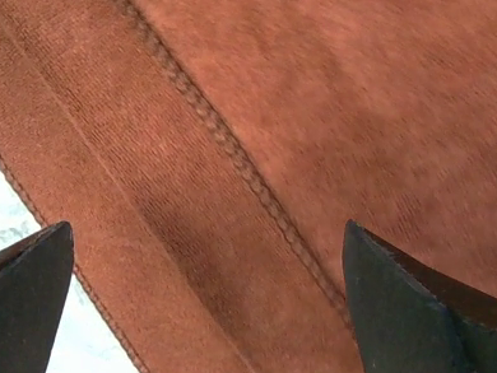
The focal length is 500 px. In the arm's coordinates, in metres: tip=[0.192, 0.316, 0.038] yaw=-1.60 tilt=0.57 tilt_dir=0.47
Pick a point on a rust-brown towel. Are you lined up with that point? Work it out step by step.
Rust-brown towel: at (222, 64)
Spot straight below the gripper: (225, 206)
Error right in the picture ~ 0.000 m
Error up in the picture ~ 0.047 m
Picture right, in the arm's axes = (cos(yaw), sin(yaw)) = (cos(-1.60), sin(-1.60)) = (-0.029, -1.000)
Picture up, in the arm's axes = (-sin(yaw), cos(yaw)) = (1.000, -0.029)
Move = error right * picture right + error up * picture up = 0.000 * (-0.029, -1.000) + 0.047 * (1.000, -0.029) = (0.047, -0.001) m
New position = tip + move = (0.192, 0.316) + (0.047, -0.001) = (0.239, 0.315) m
Distance to move = sqrt(0.047**2 + (-0.001)**2) = 0.047 m
Lined up (within 0.02 m)? 0.047 >= 0.02, so no
